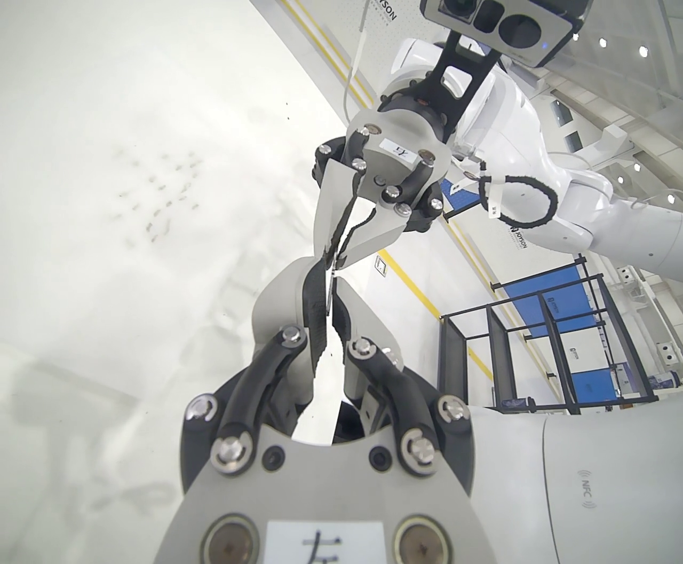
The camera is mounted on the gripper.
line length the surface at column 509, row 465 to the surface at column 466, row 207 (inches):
143.2
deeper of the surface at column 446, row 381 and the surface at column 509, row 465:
surface at column 446, row 381
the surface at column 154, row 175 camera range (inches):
8.7
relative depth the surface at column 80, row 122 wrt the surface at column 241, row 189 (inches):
-4.1
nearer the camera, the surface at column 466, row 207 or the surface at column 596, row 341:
surface at column 466, row 207
